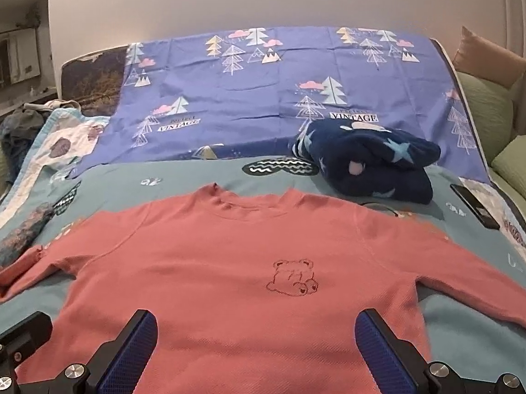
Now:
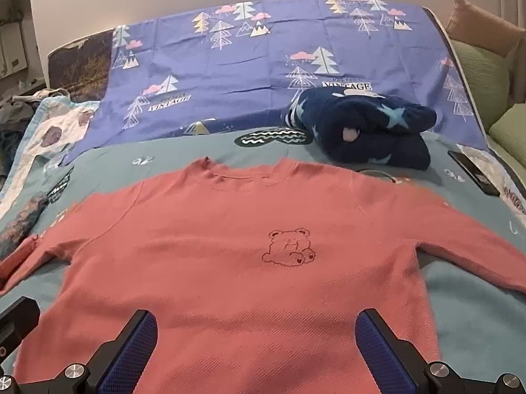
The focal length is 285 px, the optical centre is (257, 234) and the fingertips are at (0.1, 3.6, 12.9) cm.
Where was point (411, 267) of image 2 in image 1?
[410, 300]
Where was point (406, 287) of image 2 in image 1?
[404, 319]
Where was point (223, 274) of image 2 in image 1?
[228, 300]
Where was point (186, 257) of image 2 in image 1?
[191, 281]
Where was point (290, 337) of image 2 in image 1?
[291, 364]
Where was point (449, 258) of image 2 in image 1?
[447, 291]
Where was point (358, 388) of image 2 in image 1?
out of view
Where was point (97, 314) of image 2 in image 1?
[101, 331]
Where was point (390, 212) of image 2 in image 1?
[392, 246]
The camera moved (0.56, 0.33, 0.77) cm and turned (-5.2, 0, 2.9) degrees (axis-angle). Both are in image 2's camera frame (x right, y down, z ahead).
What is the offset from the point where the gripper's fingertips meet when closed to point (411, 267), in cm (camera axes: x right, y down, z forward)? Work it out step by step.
Same point in image 1: (410, 300)
Lens distortion: too large to triangulate
Depth: about 22.4 cm
Right of the camera: about 13.7 cm
Down from the camera: about 2.9 cm
From the fingertips = (right, down, depth) - fingertips = (13.7, 2.9, 22.4) - (0.1, 3.6, 12.9) = (13.6, -0.7, 9.5) cm
Would closing now pinch that exact spot? no
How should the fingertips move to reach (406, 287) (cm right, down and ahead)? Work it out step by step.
Same point in image 1: (404, 319)
Lens distortion: too large to triangulate
Depth: about 21.6 cm
Right of the camera: about 12.7 cm
Down from the camera: about 4.5 cm
From the fingertips = (right, down, depth) - fingertips = (12.7, 4.5, 21.6) - (0.1, 3.6, 12.9) = (12.6, 0.9, 8.7) cm
Would closing now pinch that exact spot? no
